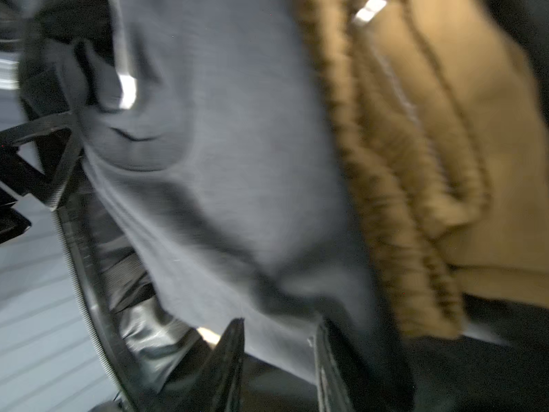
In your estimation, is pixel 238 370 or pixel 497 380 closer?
pixel 238 370

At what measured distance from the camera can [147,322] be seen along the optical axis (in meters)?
0.25

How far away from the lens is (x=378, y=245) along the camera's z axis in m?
0.08

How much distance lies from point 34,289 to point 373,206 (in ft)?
2.73

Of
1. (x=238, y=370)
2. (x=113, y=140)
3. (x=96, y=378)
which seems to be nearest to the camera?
(x=238, y=370)

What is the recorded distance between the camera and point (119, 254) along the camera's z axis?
255mm

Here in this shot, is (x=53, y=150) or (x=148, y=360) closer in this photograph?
(x=53, y=150)

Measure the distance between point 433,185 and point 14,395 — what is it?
0.90m

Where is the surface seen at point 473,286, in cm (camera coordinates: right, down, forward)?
(6.3, 2.4, 7.2)

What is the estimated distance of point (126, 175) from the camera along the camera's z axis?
13.9cm

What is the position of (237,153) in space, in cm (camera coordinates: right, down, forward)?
(-1.2, -1.6, 7.6)

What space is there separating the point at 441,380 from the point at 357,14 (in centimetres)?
16.3

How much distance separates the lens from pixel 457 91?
6.3 cm

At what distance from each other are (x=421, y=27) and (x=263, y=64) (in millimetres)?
47

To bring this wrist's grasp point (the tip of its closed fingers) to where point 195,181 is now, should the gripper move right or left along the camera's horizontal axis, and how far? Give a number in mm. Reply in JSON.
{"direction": "left", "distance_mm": 36}

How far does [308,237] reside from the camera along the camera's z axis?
0.260ft

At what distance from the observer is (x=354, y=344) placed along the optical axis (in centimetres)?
7.4

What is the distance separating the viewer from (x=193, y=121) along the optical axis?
86 millimetres

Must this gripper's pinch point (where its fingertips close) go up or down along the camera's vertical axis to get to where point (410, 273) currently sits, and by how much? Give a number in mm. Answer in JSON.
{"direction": "up", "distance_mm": 28}

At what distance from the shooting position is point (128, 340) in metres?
0.25

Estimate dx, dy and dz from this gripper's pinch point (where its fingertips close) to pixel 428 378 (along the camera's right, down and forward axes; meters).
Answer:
(0.082, 0.039, 0.030)

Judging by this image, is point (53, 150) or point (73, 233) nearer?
point (53, 150)

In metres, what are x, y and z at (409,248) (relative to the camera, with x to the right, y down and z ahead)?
(0.044, 0.013, 0.074)

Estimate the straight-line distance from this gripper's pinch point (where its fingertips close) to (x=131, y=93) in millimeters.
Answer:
121

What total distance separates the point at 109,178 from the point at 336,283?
0.497 feet

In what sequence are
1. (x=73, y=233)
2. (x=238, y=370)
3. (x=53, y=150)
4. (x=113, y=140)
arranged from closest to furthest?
(x=238, y=370) → (x=113, y=140) → (x=53, y=150) → (x=73, y=233)
